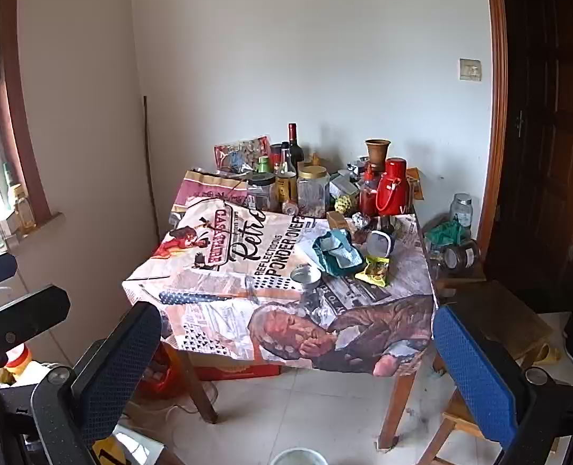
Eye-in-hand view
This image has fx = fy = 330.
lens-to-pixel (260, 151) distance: 132.9 cm
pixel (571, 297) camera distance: 136.8 cm
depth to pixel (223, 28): 112.4 cm
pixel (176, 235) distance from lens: 99.8 cm
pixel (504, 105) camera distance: 99.2 cm
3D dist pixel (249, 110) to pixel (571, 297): 206.8 cm
